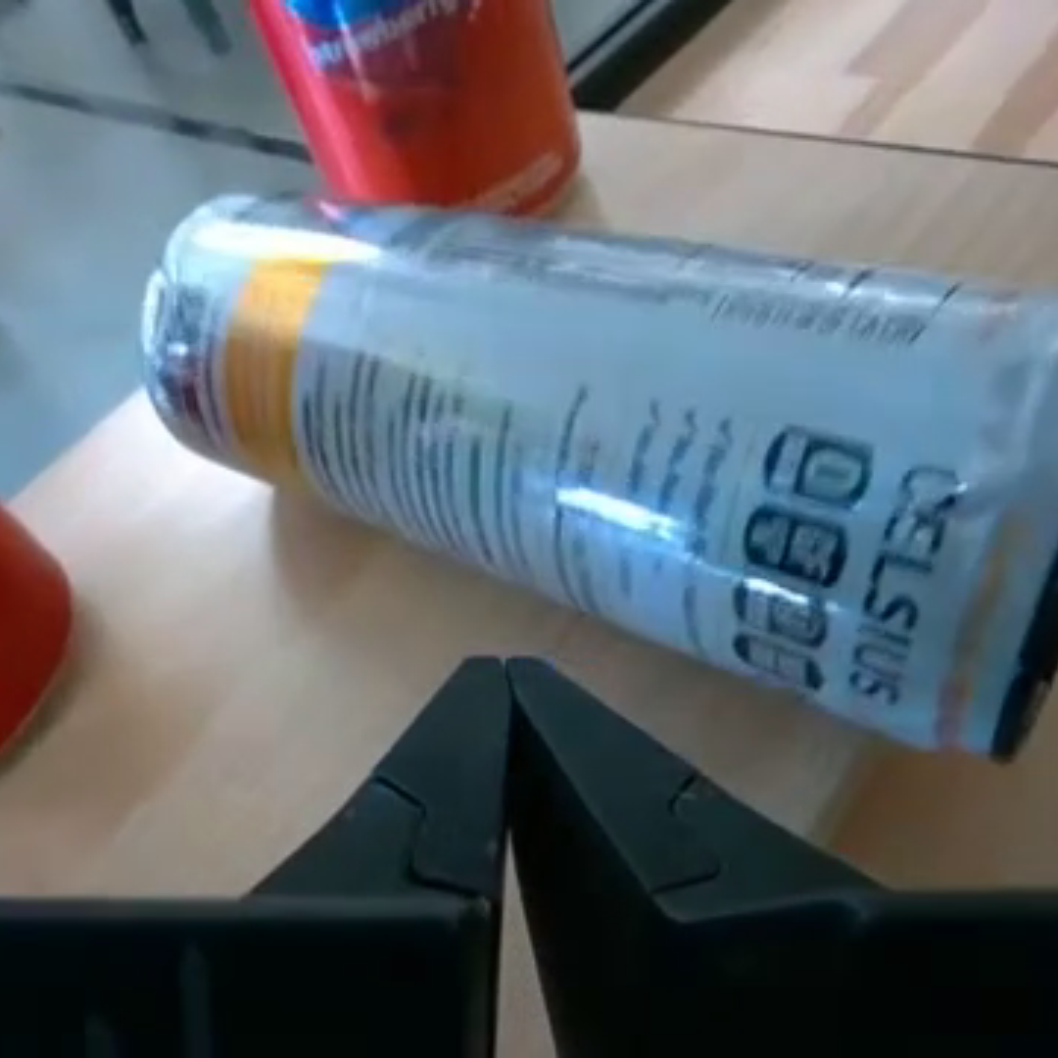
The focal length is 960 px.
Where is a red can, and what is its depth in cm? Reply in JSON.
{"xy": [424, 77], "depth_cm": 20.1}
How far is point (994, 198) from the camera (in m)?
0.196
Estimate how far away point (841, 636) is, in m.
0.109
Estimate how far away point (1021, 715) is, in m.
0.104
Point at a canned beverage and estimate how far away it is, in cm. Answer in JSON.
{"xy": [783, 454], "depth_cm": 10.9}
